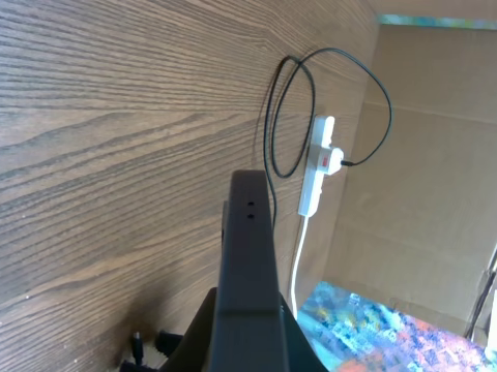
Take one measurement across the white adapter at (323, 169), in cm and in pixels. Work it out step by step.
Real span ≈ 19.9 cm
Edges: (316, 210), (332, 117)
Span in pixels = √((332 − 316)² + (210 − 117)²) = 94 px
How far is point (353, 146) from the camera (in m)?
1.012
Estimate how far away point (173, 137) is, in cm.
31.3
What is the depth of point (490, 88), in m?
0.820
